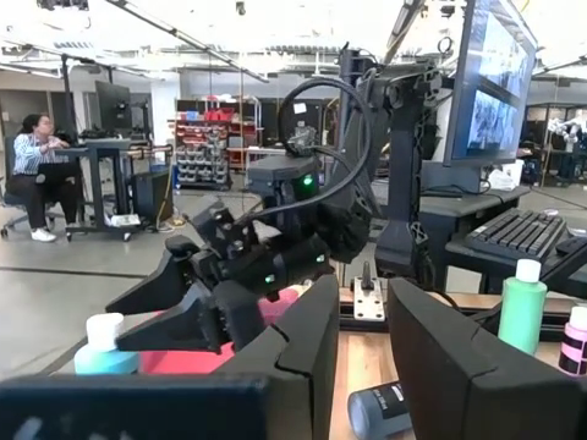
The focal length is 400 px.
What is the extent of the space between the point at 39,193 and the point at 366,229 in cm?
409.0

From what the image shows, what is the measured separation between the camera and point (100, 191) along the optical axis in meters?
3.95

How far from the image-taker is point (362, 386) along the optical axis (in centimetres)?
50.2

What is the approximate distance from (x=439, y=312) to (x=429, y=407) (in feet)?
0.06

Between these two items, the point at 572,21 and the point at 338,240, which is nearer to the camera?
the point at 338,240

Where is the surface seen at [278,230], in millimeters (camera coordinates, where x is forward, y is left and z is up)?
(396, 14, -10)

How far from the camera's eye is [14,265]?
10.532 ft

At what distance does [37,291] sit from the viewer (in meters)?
2.78

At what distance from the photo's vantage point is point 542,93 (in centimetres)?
464.9

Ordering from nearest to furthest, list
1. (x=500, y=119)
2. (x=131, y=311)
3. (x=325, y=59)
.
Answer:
(x=131, y=311) < (x=500, y=119) < (x=325, y=59)

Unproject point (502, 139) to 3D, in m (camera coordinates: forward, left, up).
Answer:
(1.094, -0.602, 0.232)

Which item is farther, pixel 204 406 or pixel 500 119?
pixel 500 119

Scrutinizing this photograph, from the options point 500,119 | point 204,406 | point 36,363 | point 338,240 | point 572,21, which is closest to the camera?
point 204,406

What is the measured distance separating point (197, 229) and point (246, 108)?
209.70 inches

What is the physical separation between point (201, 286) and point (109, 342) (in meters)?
0.08

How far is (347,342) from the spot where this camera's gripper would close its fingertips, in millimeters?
532

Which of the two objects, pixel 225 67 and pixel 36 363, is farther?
pixel 225 67

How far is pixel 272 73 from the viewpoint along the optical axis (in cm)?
532.5

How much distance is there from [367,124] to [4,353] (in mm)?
2367

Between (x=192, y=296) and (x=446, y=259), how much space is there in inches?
28.09

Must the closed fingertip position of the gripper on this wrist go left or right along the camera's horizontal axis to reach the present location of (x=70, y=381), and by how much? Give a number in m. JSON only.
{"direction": "left", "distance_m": 0.040}

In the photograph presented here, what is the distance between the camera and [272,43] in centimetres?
510.0

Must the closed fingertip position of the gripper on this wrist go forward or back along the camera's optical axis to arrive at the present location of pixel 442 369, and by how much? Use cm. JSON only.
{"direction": "back", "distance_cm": 4.1}

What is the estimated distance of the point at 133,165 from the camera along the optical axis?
4.25 meters

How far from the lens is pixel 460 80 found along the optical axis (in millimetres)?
787

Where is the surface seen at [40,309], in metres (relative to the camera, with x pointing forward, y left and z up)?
(2.530, 1.532, -0.549)

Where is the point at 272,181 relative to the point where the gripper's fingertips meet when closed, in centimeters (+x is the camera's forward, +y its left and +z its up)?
(25.9, 3.8, 5.5)
